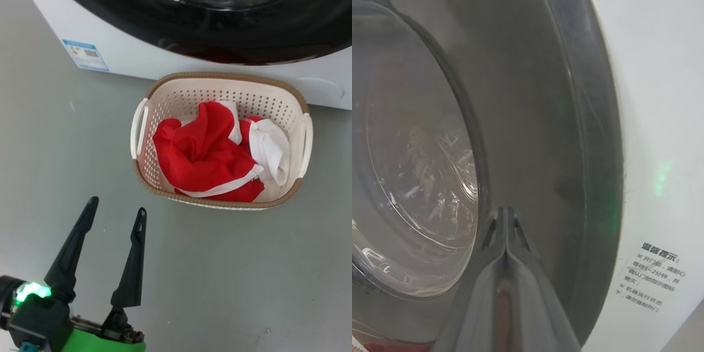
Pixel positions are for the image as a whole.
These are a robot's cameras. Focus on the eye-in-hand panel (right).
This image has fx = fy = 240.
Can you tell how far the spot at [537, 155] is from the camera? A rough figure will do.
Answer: It's 12 centimetres away.
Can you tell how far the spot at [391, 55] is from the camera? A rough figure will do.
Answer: It's 18 centimetres away.
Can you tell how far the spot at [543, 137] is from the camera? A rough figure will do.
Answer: It's 11 centimetres away.
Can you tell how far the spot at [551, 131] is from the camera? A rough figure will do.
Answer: It's 11 centimetres away.
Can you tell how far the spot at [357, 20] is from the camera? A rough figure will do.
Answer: It's 16 centimetres away.
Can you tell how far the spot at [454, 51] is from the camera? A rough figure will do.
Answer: It's 12 centimetres away.
